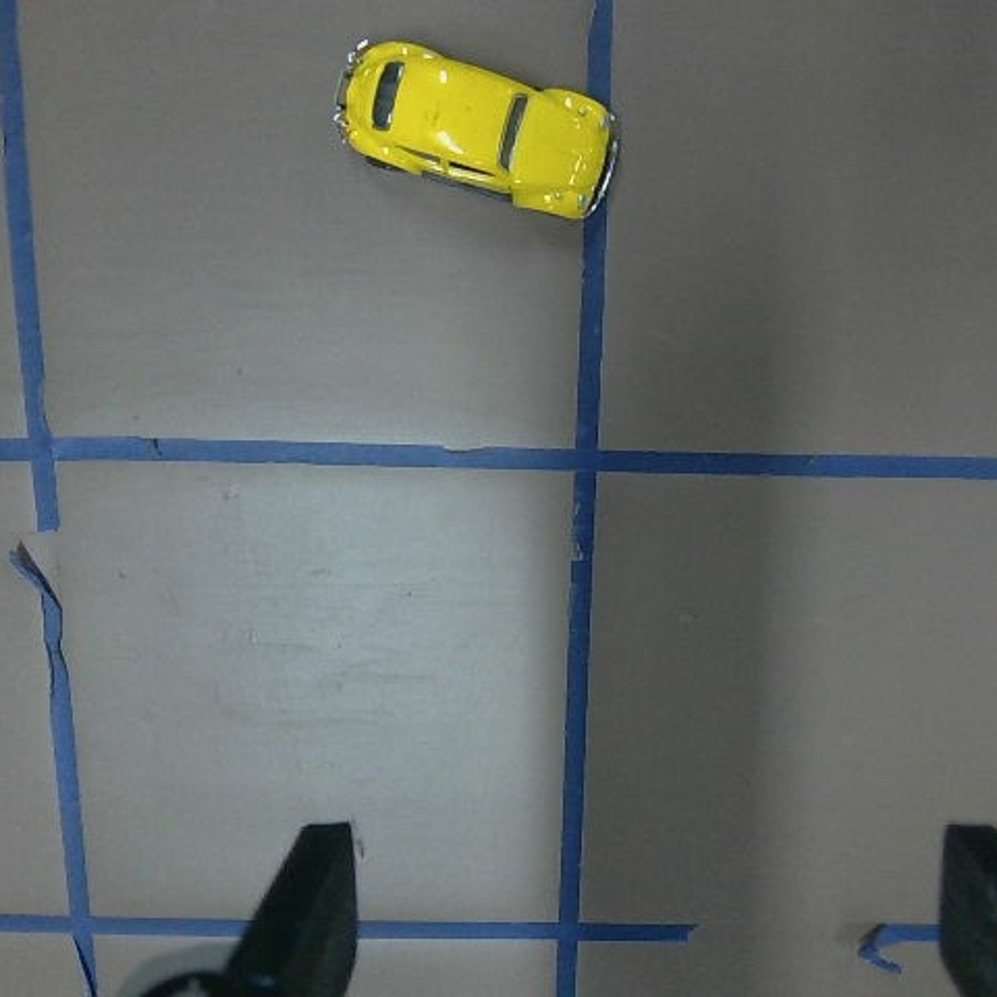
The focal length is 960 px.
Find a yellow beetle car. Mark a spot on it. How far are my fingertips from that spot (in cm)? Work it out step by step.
Where the fingertips would meet: at (640, 846), depth ~ 16.0 cm
Yellow beetle car: at (420, 113), depth ~ 38.0 cm
Forward = object depth - fingertip depth = 38.0 - 16.0 = 22.0 cm
Right of the fingertips ~ -7.1 cm
Down from the fingertips ~ -21.0 cm
Straight-line distance = sqrt(forward**2 + right**2 + down**2) = sqrt(22.0**2 + (-7.1)**2 + (-21.0)**2) = 31.2 cm
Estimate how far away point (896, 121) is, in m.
0.406
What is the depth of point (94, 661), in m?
0.449
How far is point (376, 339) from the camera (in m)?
0.421
